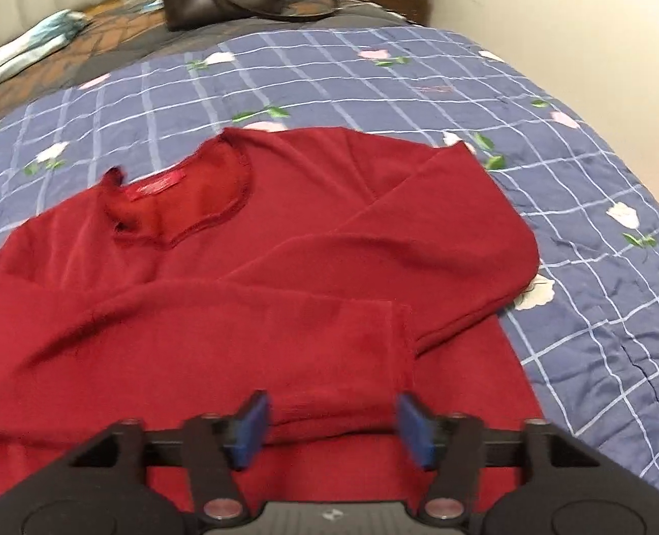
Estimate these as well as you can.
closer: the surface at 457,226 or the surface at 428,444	the surface at 428,444
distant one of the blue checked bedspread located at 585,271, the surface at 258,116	the surface at 258,116
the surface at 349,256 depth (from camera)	25.4 centimetres
